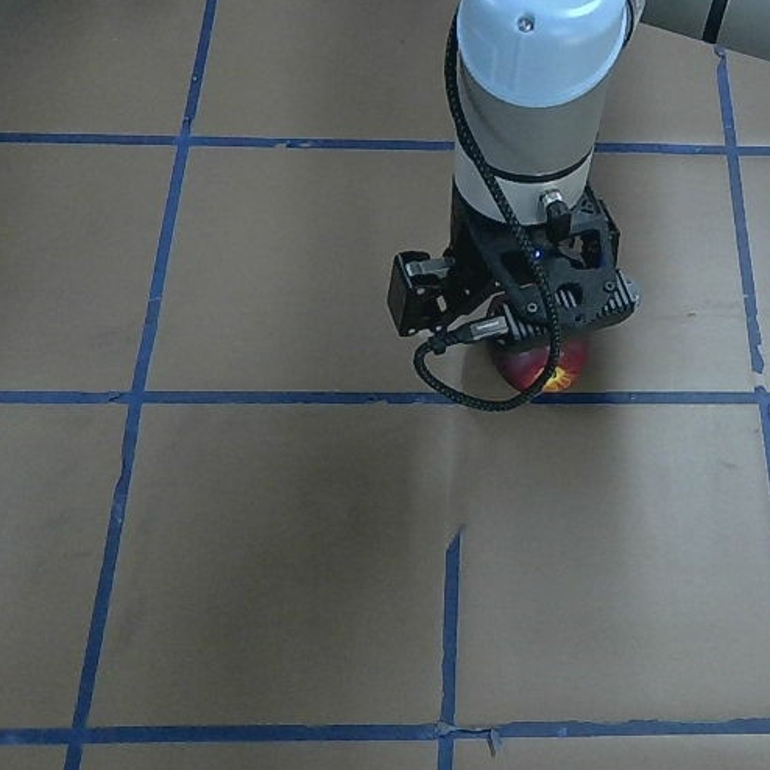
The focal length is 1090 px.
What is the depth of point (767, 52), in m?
0.576
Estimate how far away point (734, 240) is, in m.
0.937
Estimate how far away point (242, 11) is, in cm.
103.6
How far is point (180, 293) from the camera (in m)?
0.893
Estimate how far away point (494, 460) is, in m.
0.829
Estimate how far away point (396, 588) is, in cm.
77.6
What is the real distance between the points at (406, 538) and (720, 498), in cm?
23.8
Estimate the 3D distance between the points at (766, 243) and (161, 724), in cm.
58.9
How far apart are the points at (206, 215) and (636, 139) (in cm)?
38.3
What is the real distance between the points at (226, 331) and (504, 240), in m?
0.361
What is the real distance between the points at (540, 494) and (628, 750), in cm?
18.5
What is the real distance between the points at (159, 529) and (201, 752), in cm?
15.8
